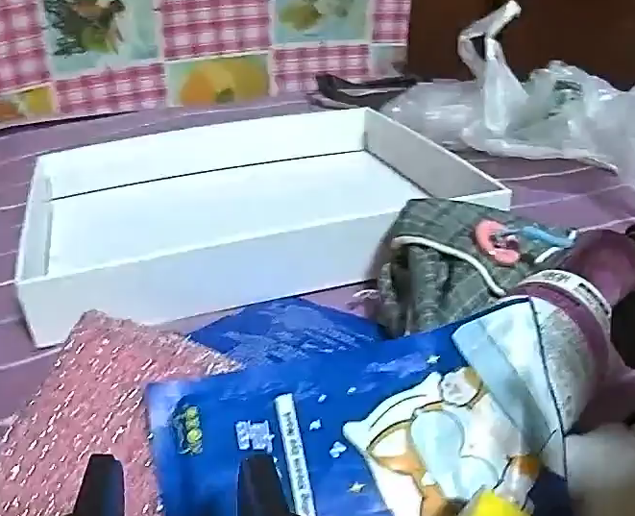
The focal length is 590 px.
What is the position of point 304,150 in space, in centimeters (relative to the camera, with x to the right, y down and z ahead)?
(-0.9, -8.6, 47.2)

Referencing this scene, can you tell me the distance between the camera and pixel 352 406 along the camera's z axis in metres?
0.170

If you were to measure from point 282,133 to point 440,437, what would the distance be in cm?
33.6

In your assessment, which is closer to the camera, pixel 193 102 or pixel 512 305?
pixel 512 305

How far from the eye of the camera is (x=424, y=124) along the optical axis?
48.7 cm

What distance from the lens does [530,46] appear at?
0.748 meters

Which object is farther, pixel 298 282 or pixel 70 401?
pixel 298 282

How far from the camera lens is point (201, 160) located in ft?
1.449

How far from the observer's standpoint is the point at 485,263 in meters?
0.257

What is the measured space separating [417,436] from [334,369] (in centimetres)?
3.3

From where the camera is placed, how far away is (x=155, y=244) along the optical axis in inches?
13.65

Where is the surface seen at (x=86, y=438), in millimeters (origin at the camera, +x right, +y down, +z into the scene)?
(-71, 57, 168)

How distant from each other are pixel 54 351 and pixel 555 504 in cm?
22.8

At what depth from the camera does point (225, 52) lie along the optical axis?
0.630m

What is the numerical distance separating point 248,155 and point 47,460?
32.7 centimetres

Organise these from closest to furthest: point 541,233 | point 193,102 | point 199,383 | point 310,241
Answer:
point 199,383, point 541,233, point 310,241, point 193,102

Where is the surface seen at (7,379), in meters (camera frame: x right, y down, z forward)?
(-0.142, 0.055, 0.241)

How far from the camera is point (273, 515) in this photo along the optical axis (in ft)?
0.306

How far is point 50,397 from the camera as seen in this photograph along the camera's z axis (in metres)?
0.182

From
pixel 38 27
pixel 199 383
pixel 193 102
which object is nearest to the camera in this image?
pixel 199 383

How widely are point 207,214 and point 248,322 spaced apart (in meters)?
0.140

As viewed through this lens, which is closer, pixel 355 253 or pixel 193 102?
pixel 355 253

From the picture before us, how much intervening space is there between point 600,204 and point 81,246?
374mm
